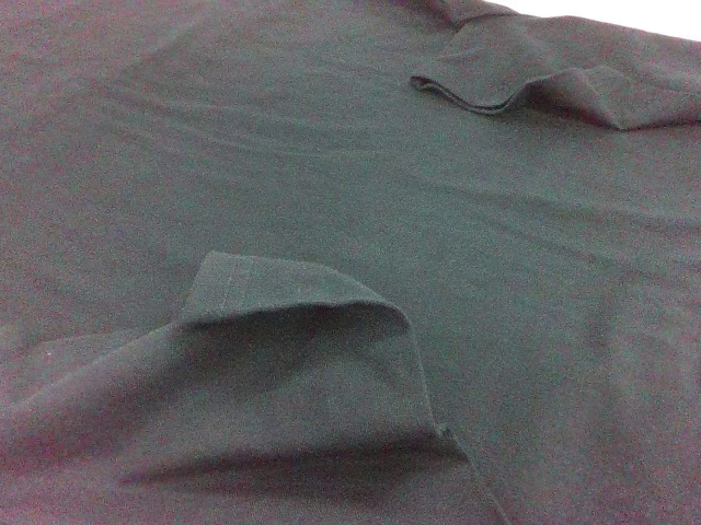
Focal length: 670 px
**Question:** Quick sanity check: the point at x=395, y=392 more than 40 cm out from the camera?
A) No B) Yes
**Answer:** A) No

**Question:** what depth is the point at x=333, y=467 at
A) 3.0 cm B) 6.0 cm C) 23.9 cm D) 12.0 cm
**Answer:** C) 23.9 cm

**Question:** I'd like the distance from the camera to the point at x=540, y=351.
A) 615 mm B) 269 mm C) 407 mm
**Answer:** B) 269 mm

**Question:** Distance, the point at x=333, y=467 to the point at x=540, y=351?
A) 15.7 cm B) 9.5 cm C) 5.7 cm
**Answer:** B) 9.5 cm

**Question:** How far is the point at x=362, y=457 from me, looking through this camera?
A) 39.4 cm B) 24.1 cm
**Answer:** B) 24.1 cm

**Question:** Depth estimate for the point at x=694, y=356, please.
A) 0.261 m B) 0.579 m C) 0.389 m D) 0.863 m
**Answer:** A) 0.261 m

